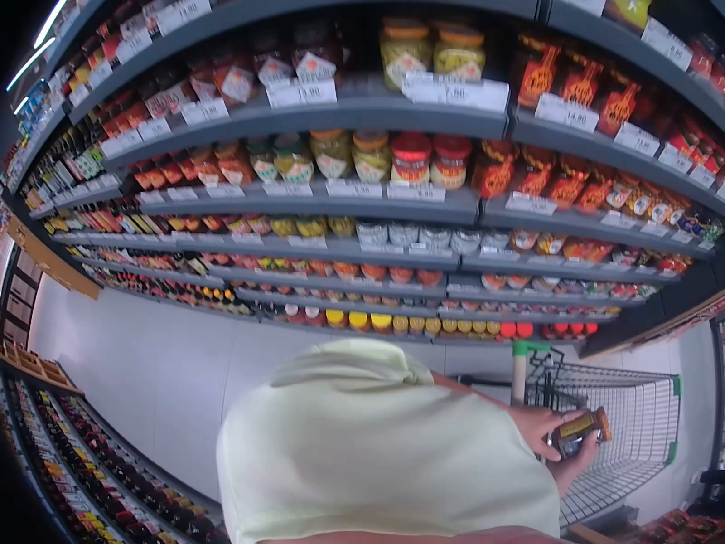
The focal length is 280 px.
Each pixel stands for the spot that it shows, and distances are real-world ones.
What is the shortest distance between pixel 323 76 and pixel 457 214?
33.3cm

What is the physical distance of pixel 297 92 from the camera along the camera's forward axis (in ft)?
1.017

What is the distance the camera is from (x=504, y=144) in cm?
37.5

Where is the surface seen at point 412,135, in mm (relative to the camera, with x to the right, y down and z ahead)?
(78, -227, 420)

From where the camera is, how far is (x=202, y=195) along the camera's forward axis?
546 millimetres

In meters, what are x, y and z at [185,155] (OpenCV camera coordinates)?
(-0.394, -0.243, 0.478)

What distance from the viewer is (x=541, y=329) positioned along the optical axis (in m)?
1.097

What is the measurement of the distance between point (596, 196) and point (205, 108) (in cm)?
70.1

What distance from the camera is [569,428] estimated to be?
28.9 cm

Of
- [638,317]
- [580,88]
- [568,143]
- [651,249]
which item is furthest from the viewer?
[638,317]

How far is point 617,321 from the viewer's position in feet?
2.921

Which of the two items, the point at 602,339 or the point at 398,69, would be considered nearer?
the point at 398,69

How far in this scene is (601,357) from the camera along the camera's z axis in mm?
1110

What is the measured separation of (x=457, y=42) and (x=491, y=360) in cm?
125.3

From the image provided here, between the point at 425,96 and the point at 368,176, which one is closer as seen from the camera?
the point at 425,96

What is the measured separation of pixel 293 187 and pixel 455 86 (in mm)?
335

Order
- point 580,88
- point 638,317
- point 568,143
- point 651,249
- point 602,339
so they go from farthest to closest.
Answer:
point 602,339, point 638,317, point 651,249, point 568,143, point 580,88

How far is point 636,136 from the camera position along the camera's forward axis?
221 mm

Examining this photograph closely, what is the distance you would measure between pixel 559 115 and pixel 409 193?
0.917 ft

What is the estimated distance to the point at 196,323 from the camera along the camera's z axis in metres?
1.480

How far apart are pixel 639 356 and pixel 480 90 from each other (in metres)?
1.880

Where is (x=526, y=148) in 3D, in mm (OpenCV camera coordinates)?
(263, -204, 366)

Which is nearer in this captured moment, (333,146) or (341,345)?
(341,345)
